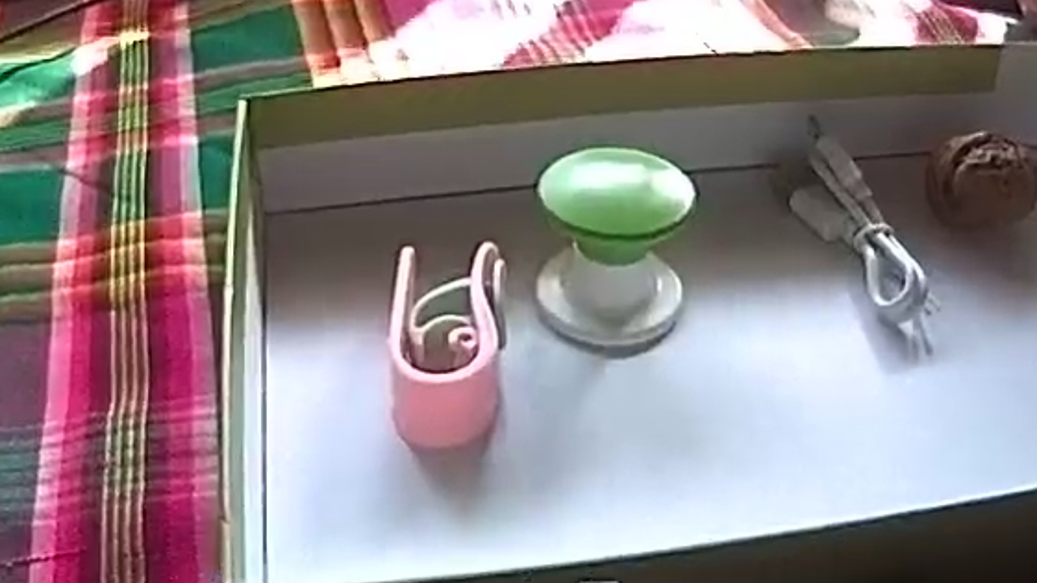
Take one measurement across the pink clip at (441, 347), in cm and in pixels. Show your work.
Physical span ≈ 2.3 cm
Opposite edges: (389, 347), (502, 347)
Apparent span = 502 - 389 = 113 px
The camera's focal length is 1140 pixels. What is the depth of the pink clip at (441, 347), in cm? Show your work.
Distance from the camera = focal length × physical span / apparent span = 1140 × 2.3 / 113 = 23.2 cm
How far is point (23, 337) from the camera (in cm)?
26.0
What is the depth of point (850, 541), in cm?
16.2
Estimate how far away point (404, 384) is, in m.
0.22
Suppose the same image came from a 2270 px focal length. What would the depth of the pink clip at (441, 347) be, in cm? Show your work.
Distance from the camera = focal length × physical span / apparent span = 2270 × 2.3 / 113 = 46.2 cm
